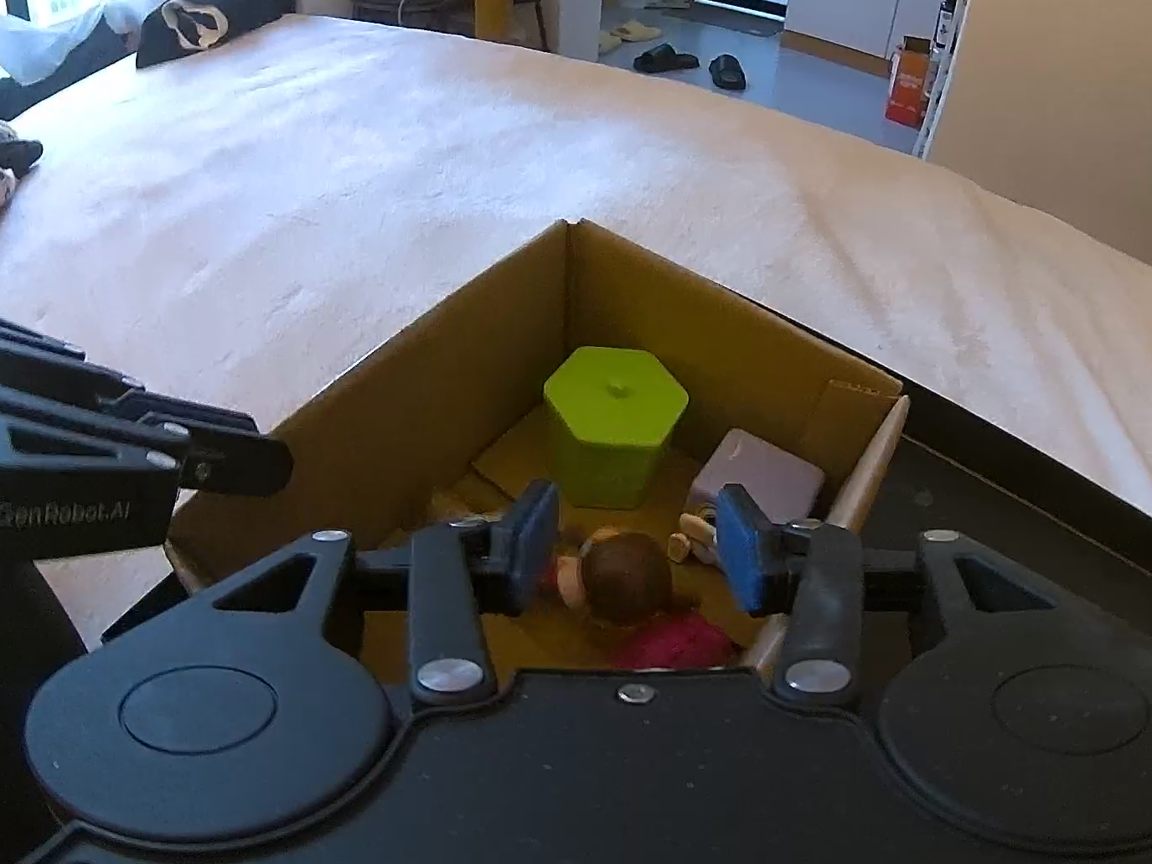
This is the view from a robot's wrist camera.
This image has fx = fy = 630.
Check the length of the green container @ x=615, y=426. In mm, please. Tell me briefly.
close to 68 mm
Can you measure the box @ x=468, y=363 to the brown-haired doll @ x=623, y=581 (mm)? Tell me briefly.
Close to 105 mm.
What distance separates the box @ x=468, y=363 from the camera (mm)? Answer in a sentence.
The box @ x=468, y=363 sits about 243 mm away.
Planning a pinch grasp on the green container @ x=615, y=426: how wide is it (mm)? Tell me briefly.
Something like 48 mm.
